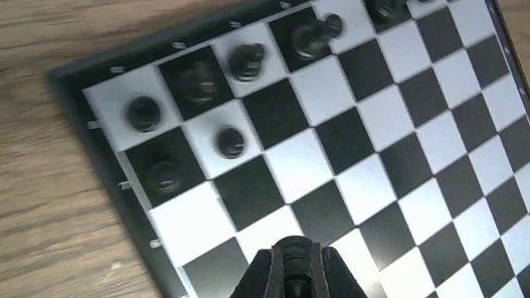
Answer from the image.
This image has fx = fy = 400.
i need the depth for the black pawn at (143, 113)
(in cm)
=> 18 cm
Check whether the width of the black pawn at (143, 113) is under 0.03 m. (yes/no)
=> yes
